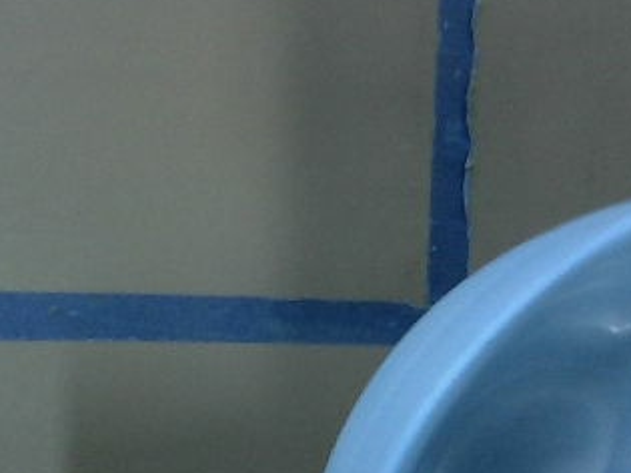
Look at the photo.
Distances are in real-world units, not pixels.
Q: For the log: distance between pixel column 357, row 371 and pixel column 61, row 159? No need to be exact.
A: about 81 millimetres
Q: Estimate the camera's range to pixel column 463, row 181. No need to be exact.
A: about 220 millimetres
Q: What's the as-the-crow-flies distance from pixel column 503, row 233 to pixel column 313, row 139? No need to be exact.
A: about 51 millimetres
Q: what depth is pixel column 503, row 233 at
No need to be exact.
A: about 224 millimetres
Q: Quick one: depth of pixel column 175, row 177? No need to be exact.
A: about 200 millimetres
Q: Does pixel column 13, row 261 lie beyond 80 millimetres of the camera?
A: yes
